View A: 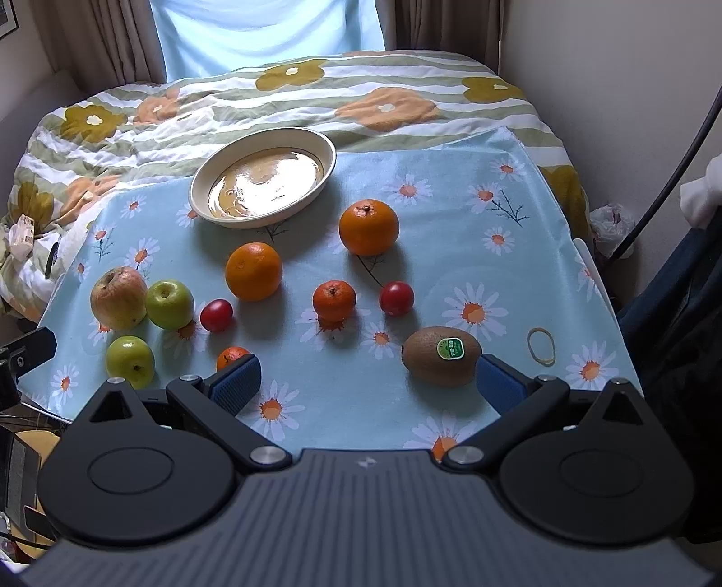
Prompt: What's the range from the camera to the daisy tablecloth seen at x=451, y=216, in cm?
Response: 38.6 cm

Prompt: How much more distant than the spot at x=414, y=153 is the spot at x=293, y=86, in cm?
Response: 55.1 cm

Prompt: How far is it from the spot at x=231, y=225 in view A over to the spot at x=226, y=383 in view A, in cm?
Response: 30.5 cm

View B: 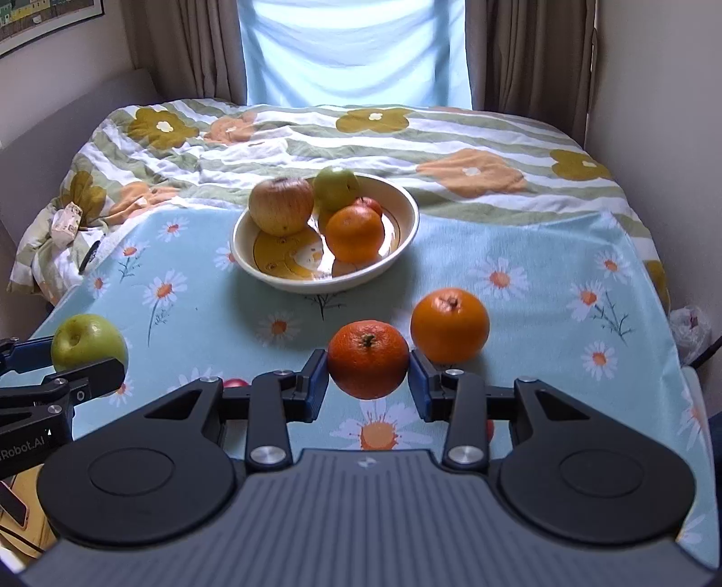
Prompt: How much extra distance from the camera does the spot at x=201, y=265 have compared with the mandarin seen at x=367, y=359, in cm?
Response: 23.9 cm

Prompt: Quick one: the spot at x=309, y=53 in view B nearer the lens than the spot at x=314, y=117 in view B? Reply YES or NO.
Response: NO

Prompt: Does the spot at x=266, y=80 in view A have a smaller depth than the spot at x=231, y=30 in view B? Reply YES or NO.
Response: YES

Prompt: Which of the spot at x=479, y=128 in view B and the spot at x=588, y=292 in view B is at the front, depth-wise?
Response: the spot at x=588, y=292 in view B

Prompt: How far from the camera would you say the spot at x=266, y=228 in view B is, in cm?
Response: 35.5 cm

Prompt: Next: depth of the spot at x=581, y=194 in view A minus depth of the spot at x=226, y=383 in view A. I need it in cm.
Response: 53.8 cm

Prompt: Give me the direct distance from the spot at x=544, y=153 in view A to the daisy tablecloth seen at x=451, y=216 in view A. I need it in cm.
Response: 50.2 cm

